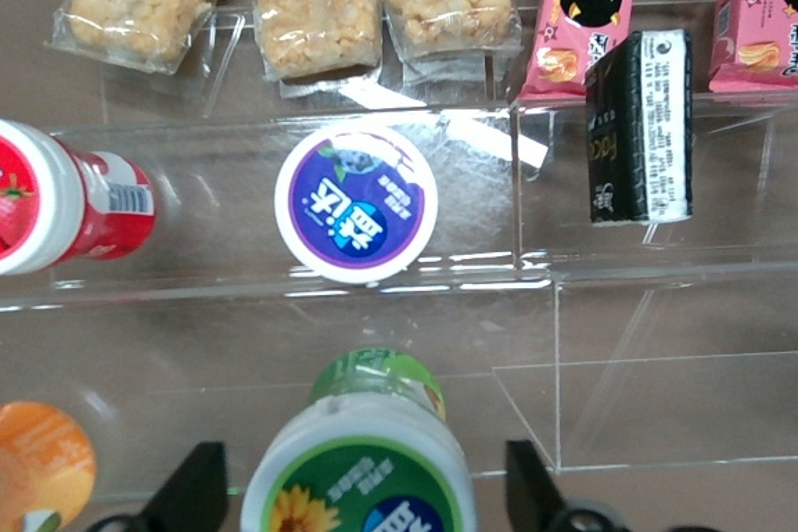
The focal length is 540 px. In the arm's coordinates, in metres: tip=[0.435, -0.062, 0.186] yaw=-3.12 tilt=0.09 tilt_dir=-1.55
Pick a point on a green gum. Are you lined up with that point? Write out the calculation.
Green gum: at (360, 511)
Going straight down, the gripper lands at: (370, 451)
Gap right in the image ~ 0.001 m
Gap up in the image ~ 0.000 m
Image right, in the arm's axes = (cos(yaw), sin(yaw)) = (cos(-3.12), sin(-3.12)) = (-1.000, -0.022)
Image up, in the arm's axes = (-sin(yaw), cos(yaw)) = (0.022, -1.000)
Move = gap right * image right + gap up * image up = 0.001 * (-1.000, -0.022) + 0.000 * (0.022, -1.000) = (-0.001, 0.000) m
New position = tip + move = (0.435, -0.062) + (-0.001, 0.000) = (0.434, -0.062) m
Length of the move = sqrt((-0.001)**2 + 0.000**2) = 0.001 m
Lined up (within 0.02 m)? 0.001 < 0.02, so yes
